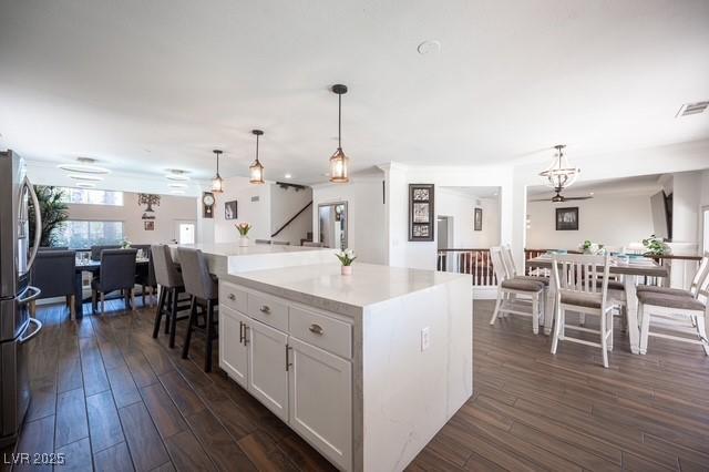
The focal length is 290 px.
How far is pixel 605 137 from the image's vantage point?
12.1 feet

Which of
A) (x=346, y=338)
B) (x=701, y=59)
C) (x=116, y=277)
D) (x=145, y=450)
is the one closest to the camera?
(x=346, y=338)

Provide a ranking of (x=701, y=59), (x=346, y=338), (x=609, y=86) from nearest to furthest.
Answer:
1. (x=346, y=338)
2. (x=701, y=59)
3. (x=609, y=86)

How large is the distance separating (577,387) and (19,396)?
13.0ft

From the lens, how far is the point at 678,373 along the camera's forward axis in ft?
8.33

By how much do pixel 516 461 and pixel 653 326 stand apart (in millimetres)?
3716

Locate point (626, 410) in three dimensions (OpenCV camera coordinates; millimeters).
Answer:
(1937, 1242, 2041)

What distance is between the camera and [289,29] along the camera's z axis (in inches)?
67.2

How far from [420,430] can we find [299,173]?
5.31m

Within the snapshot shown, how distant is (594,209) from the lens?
8.33 meters

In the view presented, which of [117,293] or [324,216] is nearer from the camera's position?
[117,293]

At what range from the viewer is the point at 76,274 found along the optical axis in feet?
14.0

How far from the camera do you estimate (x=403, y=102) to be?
2.69 metres

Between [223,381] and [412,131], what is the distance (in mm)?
3270

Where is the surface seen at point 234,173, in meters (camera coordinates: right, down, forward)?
(-2.61, -1.36, 6.23)

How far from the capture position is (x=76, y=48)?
6.22ft

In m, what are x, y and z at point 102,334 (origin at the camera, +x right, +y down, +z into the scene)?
(-3.07, 1.19, 3.49)

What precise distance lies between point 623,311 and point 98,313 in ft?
24.2

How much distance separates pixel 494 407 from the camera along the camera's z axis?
2090mm

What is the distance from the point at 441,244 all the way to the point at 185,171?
6.61 meters

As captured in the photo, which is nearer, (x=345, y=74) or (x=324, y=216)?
(x=345, y=74)

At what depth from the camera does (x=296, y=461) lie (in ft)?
5.24

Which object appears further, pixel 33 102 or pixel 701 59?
pixel 33 102
